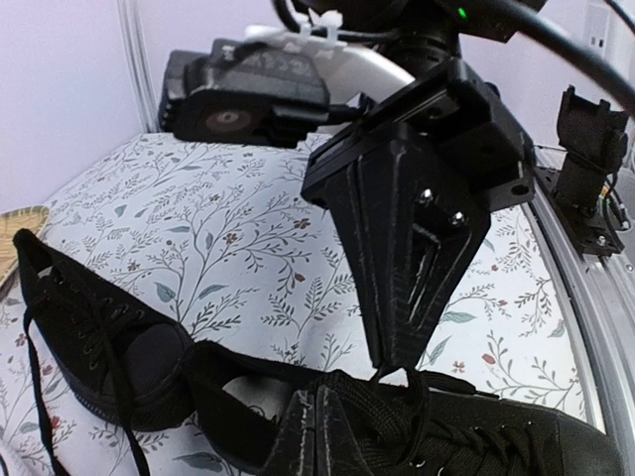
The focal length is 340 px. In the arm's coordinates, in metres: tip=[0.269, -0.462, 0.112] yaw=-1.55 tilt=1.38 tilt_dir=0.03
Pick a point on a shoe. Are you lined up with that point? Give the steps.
Shoe: at (496, 442)
Going straight down, the gripper lands: below the picture
Gap right in the picture ≈ 0.083 m
Gap up in the picture ≈ -0.005 m (as if seen from straight overhead; perspective puts the point's pixel above the landing spot)
Picture right, in the arm's axes = (cos(yaw), sin(yaw)) = (cos(-1.55), sin(-1.55)) = (0.021, -1.000)
Picture up, in the arm's axes = (-sin(yaw), cos(yaw)) = (1.000, 0.021)
Move = gap right * picture right + gap up * picture up = 0.083 * (0.021, -1.000) + (-0.005) * (1.000, 0.021) = (-0.003, -0.083) m
New position = tip + move = (0.269, -0.462) + (-0.003, -0.083) = (0.266, -0.545) m
Distance to move = sqrt((-0.003)^2 + (-0.083)^2) = 0.083 m
Lined up (within 0.02 m)? 0.083 >= 0.02, so no
